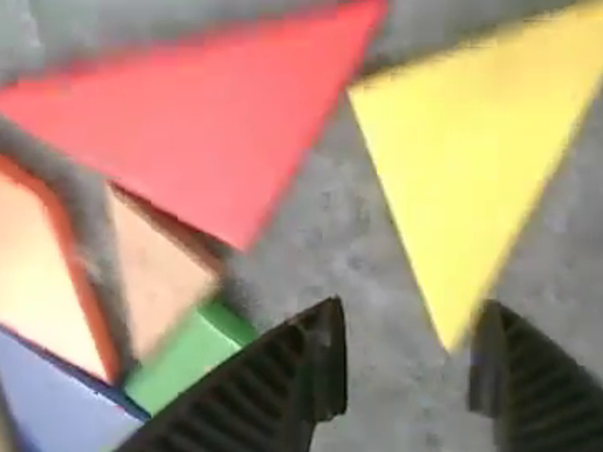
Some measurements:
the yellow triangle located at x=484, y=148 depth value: 6.8 in.
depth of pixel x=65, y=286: 7.6 in.
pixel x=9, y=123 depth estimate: 7.4 in.
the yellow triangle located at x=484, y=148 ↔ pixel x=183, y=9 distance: 3.0 in.
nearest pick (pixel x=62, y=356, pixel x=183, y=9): Pixel x=183, y=9.
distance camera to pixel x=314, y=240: 7.5 in.
